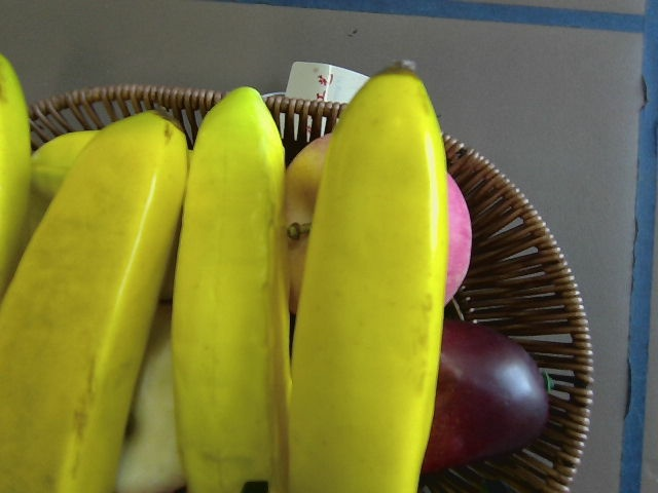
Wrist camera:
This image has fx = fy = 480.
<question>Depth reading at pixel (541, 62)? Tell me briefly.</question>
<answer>Somewhere near 25.2 centimetres.</answer>
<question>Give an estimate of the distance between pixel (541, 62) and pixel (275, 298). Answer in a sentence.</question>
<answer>The distance is about 20.2 centimetres.</answer>
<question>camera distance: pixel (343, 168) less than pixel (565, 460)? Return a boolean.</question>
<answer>true</answer>
